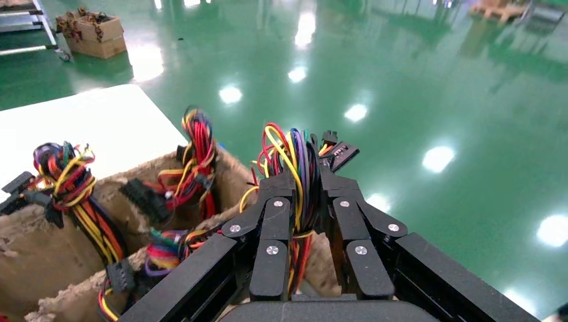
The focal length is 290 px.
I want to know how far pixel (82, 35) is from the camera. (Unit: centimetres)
227.8 centimetres.
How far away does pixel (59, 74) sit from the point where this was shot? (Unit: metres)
2.076 metres.
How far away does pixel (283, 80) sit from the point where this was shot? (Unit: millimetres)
2367 millimetres.
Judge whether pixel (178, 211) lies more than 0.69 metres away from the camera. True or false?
False.
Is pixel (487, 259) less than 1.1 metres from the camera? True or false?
False.
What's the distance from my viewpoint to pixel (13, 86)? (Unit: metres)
1.901 metres.
